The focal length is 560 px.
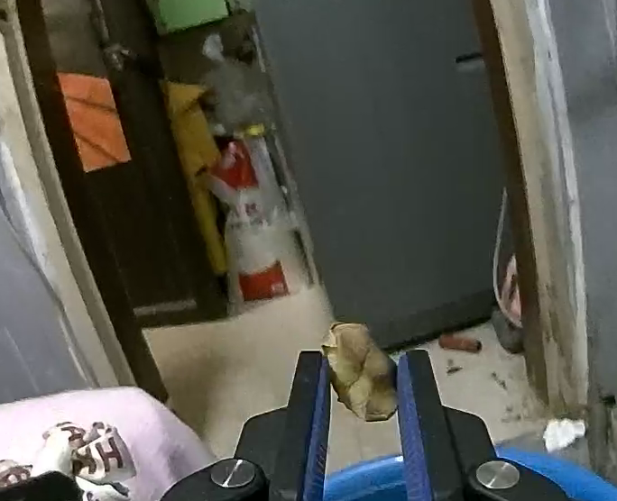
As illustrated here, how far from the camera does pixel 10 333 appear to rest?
2.509ft

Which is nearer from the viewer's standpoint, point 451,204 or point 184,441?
point 184,441

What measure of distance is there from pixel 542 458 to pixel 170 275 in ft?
4.714

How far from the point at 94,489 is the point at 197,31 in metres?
1.694

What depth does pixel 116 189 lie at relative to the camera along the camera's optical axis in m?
1.536

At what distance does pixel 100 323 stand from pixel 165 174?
0.806 meters

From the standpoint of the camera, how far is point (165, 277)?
5.334 feet

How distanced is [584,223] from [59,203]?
0.761 metres

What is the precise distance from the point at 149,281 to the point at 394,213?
33.59 inches

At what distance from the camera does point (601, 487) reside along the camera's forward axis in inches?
10.19

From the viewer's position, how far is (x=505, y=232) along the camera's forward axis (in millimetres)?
1102

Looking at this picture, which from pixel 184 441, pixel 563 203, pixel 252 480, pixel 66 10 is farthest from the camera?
pixel 66 10

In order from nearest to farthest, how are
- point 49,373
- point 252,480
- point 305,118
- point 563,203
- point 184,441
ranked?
point 252,480, point 184,441, point 563,203, point 49,373, point 305,118

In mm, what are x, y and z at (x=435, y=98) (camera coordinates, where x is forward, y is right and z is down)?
(1044, 248, -299)

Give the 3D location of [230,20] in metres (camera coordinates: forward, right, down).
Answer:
(1.618, -0.253, -0.715)

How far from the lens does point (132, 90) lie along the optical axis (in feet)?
4.739

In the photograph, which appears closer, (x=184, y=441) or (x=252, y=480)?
(x=252, y=480)

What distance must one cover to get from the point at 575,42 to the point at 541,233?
0.285m

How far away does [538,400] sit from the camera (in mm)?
927

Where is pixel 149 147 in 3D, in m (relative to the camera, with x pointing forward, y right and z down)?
(1.500, -0.451, -0.286)

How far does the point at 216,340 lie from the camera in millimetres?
1538

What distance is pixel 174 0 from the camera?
1.657 metres

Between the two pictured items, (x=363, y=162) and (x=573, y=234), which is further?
(x=363, y=162)
